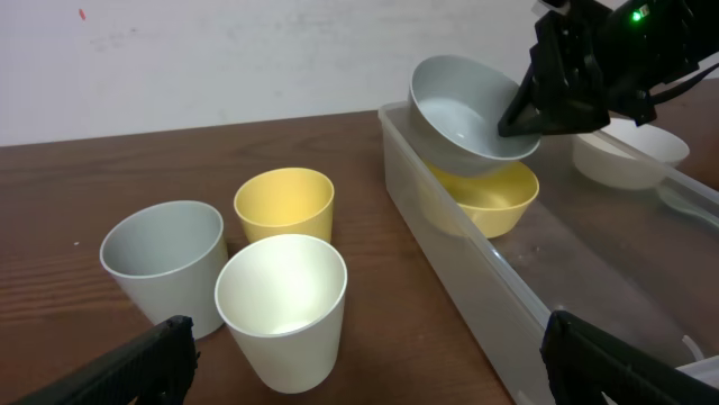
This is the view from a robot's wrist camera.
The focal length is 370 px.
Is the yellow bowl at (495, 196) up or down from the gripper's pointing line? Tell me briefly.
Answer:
Go down.
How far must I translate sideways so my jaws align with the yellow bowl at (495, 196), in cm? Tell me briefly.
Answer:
Roughly 14.0 centimetres to the right.
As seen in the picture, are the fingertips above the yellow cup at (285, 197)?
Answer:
No.
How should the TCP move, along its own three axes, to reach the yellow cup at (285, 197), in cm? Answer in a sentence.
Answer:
The gripper should go 6.6 centimetres to the left, 6.2 centimetres down and 21.5 centimetres forward.
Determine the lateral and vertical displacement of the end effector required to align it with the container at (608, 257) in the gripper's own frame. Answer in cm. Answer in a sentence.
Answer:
The gripper should go 23.2 centimetres to the right and 12.2 centimetres down.
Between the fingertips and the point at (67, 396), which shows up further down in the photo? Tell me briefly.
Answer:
The point at (67, 396) is further down in the photo.
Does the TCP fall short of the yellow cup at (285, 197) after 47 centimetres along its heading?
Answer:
no
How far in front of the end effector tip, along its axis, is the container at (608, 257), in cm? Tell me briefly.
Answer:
Approx. 21.3 centimetres.
